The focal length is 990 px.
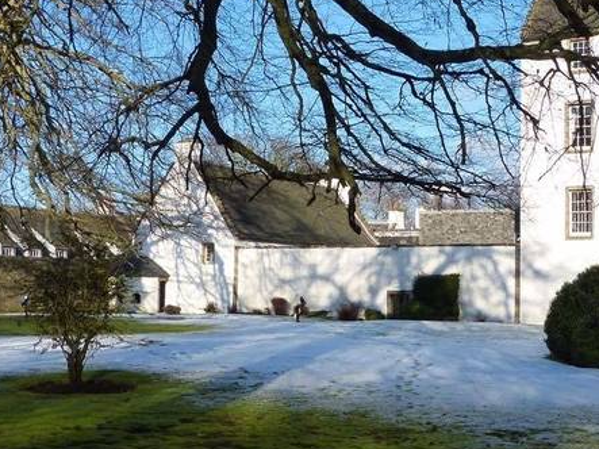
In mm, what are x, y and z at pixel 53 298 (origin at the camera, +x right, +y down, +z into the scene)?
(-3041, 905, 12468)

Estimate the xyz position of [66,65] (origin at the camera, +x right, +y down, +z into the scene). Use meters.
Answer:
(-3.14, -2.16, 13.43)

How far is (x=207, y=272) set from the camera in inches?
1673

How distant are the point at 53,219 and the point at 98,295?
15.6ft

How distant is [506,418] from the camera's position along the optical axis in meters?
10.6

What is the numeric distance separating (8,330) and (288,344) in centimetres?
879

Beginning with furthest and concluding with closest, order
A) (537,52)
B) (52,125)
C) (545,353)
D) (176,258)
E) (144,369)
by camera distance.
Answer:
(176,258) → (545,353) → (144,369) → (52,125) → (537,52)

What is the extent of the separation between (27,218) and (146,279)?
22.7 metres

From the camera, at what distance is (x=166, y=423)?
32.3 ft

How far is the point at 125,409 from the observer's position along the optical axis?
10.8m

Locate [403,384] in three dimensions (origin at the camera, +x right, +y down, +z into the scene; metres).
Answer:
(1.42, 2.16, 13.39)

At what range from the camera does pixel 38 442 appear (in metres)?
8.59

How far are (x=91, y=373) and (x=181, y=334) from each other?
830 centimetres

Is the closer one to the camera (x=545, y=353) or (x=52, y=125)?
(x=52, y=125)

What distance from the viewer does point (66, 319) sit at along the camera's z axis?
12417 mm

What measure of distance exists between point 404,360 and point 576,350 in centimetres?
280

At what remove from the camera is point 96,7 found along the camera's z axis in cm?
1100

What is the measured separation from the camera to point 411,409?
11188mm

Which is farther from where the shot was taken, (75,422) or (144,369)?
(144,369)

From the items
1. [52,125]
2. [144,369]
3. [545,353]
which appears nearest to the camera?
[52,125]

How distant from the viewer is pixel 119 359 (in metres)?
16.0

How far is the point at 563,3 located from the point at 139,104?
3855 millimetres

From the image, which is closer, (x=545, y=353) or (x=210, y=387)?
(x=210, y=387)
